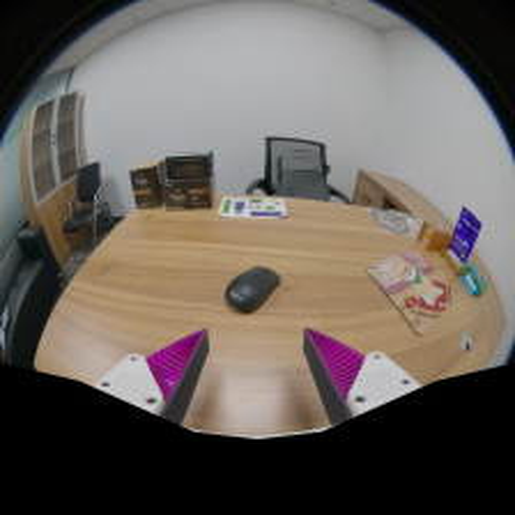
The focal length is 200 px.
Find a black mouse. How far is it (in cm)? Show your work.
Pixel: (251, 288)
Edges: (239, 275), (264, 299)
Size in the image = √((264 − 239)² + (299 − 275)²) = 35 px
Real size ≈ 5.6 cm
Distance = focal length × real size ÷ size in the image = 200 × 5.6 ÷ 35 = 32.0 cm
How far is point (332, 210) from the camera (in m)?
0.62
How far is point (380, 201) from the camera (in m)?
1.02
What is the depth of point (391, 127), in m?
1.23
